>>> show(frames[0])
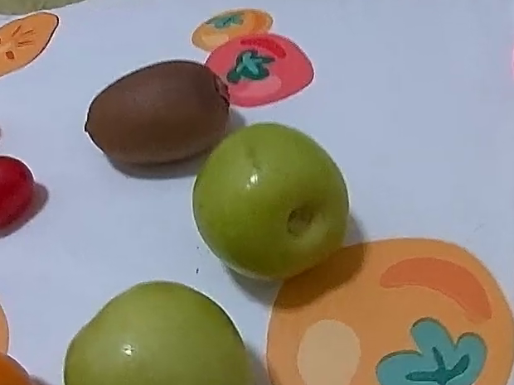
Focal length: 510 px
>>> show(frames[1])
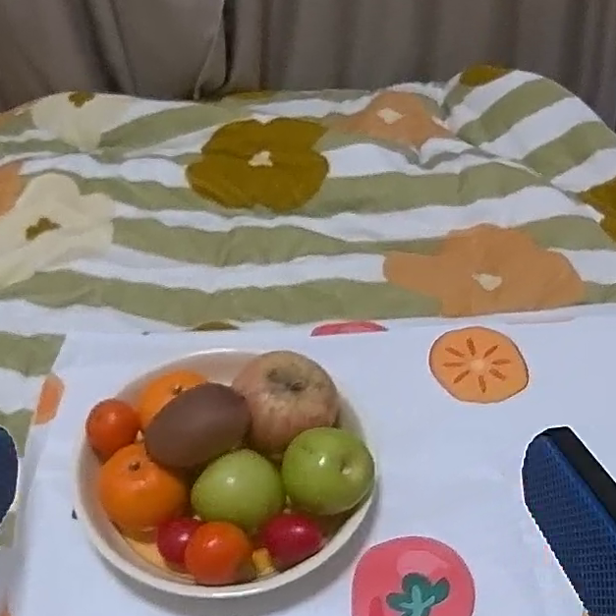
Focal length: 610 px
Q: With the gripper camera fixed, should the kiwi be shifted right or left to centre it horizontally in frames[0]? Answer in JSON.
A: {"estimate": "right"}
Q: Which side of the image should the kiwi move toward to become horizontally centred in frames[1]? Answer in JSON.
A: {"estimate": "right"}
